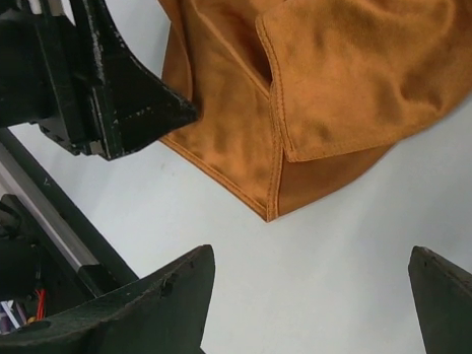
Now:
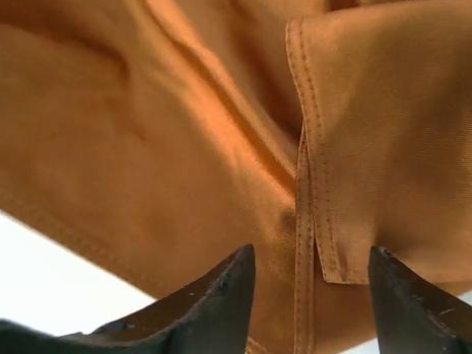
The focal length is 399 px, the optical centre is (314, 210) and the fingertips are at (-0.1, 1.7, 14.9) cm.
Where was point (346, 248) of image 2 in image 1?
[296, 139]
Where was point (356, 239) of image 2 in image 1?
[301, 133]
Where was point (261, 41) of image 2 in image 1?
[249, 30]
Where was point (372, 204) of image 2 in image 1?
[309, 110]
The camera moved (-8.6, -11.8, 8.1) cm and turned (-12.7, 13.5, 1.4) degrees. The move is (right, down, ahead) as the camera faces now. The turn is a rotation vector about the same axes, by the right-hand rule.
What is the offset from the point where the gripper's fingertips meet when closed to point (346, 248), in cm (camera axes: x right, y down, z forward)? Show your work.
In image 1: (296, 139)
Lens distortion: small
With the camera's turn undone = (296, 139) rotated by (12.7, -13.5, -1.4) degrees = (191, 38)
Disparity in y = 38 − 248 = -210 px
Pixels from centre = 38 − 210 = -172 px
Depth = (focal length × move down − pixels from centre × move ahead) ÷ disparity = (399 × (-11.8) − (-172) × 8.1) ÷ (-210) = (-4708.2 − (-1393.2)) ÷ (-210) = -3315 ÷ (-210) = 15.8 cm
Right of the camera = (x − centre x) × depth ÷ focal length = (346 − 314) × 15.8 ÷ 399 = 1.3 cm
Down from the camera = (y − centre y) × depth ÷ focal length = (248 − 210) × 15.8 ÷ 399 = 1.5 cm
Offset = (right, down, depth) − fingertips = (1.3, 1.5, 15.8) − (-0.1, 1.7, 14.9) = (1.4, -0.2, 0.9) cm
If I closed now, would that point be between the fingertips? maybe
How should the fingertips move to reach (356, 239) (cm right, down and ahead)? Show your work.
In image 1: (301, 133)
Lens distortion: small
With the camera's turn undone = (301, 133) rotated by (12.7, -13.5, -1.4) degrees = (196, 32)
Disparity in y = 32 − 239 = -207 px
Pixels from centre = 32 − 210 = -178 px
Depth = (focal length × move down − pixels from centre × move ahead) ÷ disparity = (399 × (-11.8) − (-178) × 8.1) ÷ (-207) = (-4708.2 − (-1441.8)) ÷ (-207) = -3266.4 ÷ (-207) = 15.8 cm
Right of the camera = (x − centre x) × depth ÷ focal length = (356 − 314) × 15.8 ÷ 399 = 1.7 cm
Down from the camera = (y − centre y) × depth ÷ focal length = (239 − 210) × 15.8 ÷ 399 = 1.1 cm
Offset = (right, down, depth) − fingertips = (1.7, 1.1, 15.8) − (-0.1, 1.7, 14.9) = (1.8, -0.6, 0.9) cm
If I closed now, would that point be between the fingertips? maybe
